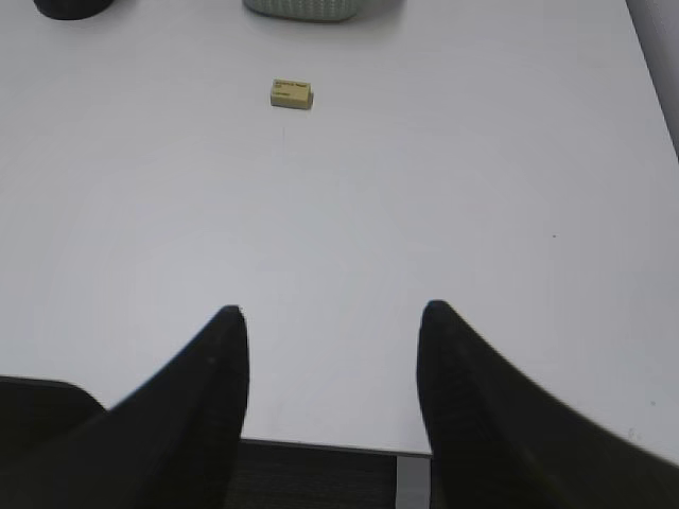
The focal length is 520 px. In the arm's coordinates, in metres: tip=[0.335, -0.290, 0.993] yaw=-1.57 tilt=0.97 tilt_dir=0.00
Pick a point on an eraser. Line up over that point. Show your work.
Eraser: pixel (289, 94)
Where the gripper would land: (335, 468)
Offset right in the picture ≈ -0.034 m
Offset up in the picture ≈ 0.285 m
Picture right, in the arm's axes = (cos(yaw), sin(yaw)) = (cos(-1.57), sin(-1.57)) = (0.001, -1.000)
Picture up, in the arm's axes = (-sin(yaw), cos(yaw)) = (1.000, 0.001)
Move = offset right · picture right + offset up · picture up = -0.034 · (0.001, -1.000) + 0.285 · (1.000, 0.001) = (0.285, 0.034) m
Goal = tip + move = (0.335, -0.290) + (0.285, 0.034) = (0.620, -0.256) m
Distance to move = √(0.285² + 0.034²) = 0.287 m
Lined up to begin with (within 0.02 m)? 0.287 ≥ 0.02, so no
